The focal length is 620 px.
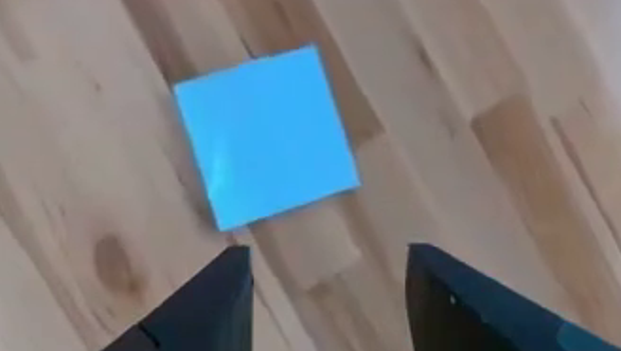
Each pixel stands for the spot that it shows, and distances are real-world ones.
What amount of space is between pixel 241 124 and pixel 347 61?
0.067 meters

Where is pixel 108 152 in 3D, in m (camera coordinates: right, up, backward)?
(-0.098, 0.011, -0.293)

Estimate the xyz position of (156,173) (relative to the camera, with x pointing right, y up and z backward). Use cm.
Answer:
(-7.6, 0.1, -29.8)

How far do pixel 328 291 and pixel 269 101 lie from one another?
10.1 cm

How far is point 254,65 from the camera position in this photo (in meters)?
0.308

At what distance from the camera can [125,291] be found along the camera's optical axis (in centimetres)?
29.2

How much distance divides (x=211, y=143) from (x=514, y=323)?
23.9 cm

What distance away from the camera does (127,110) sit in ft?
0.972

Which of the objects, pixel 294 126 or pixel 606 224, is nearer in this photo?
pixel 294 126

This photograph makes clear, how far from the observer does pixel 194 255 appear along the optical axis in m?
0.300

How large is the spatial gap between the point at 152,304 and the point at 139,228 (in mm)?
37

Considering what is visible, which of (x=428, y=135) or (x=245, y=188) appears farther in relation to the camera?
(x=428, y=135)

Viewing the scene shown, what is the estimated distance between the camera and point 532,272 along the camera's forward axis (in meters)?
0.343

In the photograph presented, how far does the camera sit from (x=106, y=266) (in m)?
0.290

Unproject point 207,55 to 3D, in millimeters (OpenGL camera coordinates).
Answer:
(-52, 60, -307)

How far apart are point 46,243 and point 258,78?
0.130 meters

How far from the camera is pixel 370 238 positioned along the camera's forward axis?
0.322m

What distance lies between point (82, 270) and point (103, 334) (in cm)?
3.2

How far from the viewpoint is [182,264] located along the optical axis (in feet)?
0.980

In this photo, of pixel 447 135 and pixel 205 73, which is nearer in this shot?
pixel 205 73

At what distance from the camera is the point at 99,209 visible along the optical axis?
291mm
